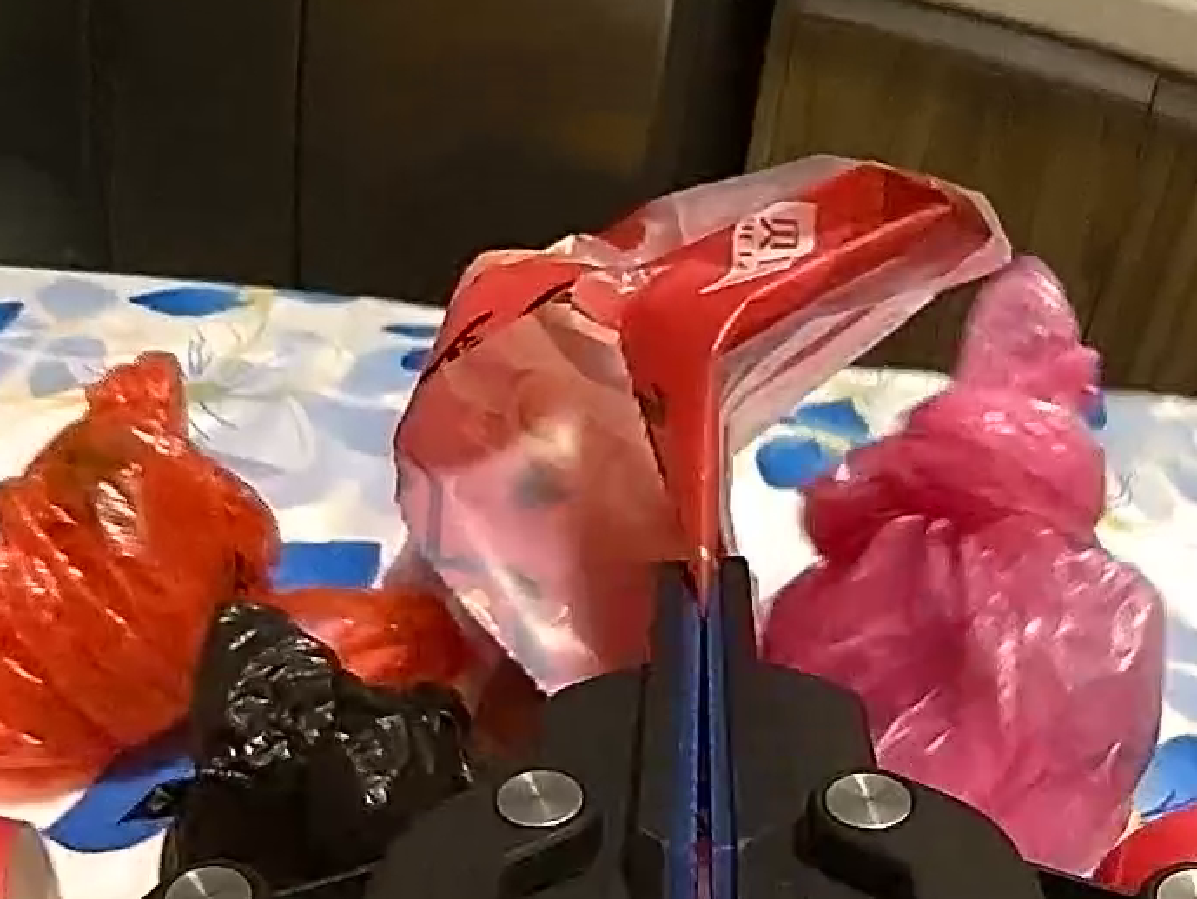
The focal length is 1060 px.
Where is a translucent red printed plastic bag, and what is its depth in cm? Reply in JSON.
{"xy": [588, 399], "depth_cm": 14.1}
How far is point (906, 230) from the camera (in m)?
0.149
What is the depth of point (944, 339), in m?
0.886
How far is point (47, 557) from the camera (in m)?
0.173
